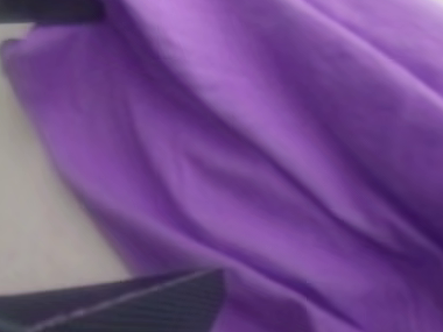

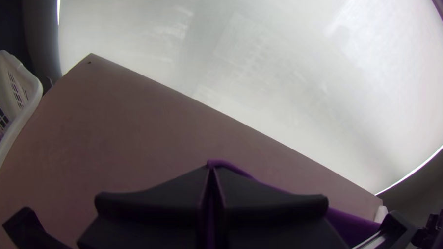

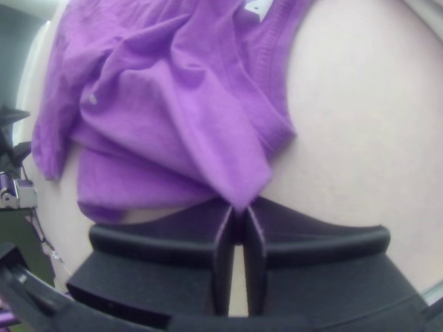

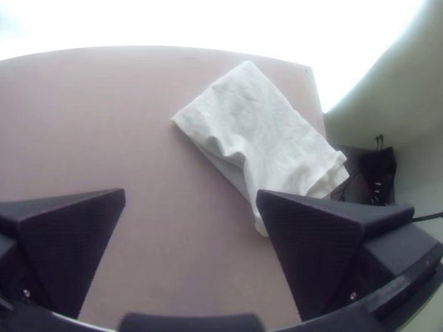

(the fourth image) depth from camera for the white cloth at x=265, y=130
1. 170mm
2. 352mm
2. 352mm
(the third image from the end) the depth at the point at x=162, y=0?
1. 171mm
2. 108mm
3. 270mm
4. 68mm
3. 270mm
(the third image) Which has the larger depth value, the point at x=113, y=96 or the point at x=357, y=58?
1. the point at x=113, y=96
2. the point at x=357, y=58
1. the point at x=113, y=96
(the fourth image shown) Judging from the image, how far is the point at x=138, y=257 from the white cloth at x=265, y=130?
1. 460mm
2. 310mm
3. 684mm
2. 310mm
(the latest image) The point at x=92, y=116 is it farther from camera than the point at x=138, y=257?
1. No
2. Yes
2. Yes
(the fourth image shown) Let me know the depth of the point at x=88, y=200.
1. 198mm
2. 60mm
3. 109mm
2. 60mm
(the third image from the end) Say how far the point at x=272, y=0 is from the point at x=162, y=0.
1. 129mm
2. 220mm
2. 220mm
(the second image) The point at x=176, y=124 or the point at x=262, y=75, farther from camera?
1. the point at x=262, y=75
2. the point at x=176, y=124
1. the point at x=262, y=75
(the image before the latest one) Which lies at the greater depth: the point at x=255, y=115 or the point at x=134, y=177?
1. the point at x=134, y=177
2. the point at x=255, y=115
1. the point at x=134, y=177
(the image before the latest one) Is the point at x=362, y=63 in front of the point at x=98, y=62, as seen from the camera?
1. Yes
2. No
1. Yes
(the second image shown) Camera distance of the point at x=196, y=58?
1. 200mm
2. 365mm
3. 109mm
2. 365mm
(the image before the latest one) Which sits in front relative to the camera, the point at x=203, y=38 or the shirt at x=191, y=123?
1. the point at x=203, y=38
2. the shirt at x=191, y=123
2. the shirt at x=191, y=123
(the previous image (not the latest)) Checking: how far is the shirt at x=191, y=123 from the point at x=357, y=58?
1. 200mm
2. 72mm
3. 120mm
3. 120mm
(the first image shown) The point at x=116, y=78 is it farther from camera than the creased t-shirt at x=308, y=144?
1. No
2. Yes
2. Yes
